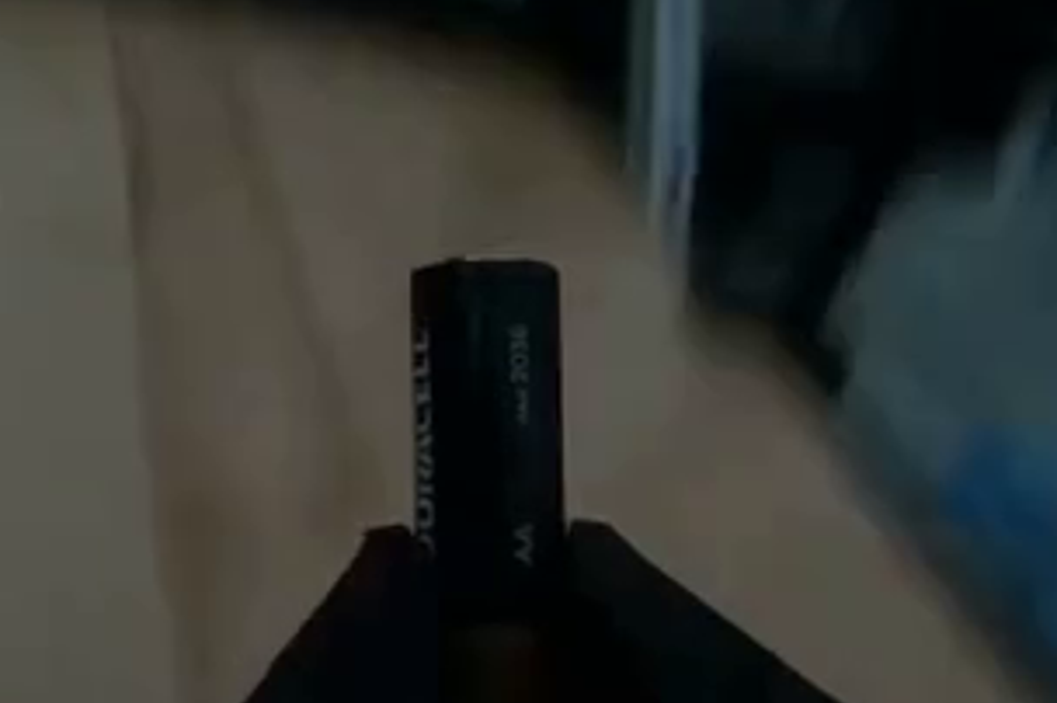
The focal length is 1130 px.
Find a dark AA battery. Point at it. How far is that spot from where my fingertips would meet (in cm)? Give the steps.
Where the fingertips would meet: at (495, 591), depth ≈ 11.0 cm
Dark AA battery: at (485, 419), depth ≈ 10.3 cm
Forward = object depth − fingertip depth = 10.3 − 11.0 = -0.7 cm
Right of the fingertips ≈ -0.2 cm
Down from the fingertips ≈ -1.7 cm
Straight-line distance = √(forward² + right² + down²) = √((-0.7)² + (-0.2)² + (-1.7)²) = 1.8 cm
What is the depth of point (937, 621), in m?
0.26
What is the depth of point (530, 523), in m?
0.10
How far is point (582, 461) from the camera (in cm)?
26.7
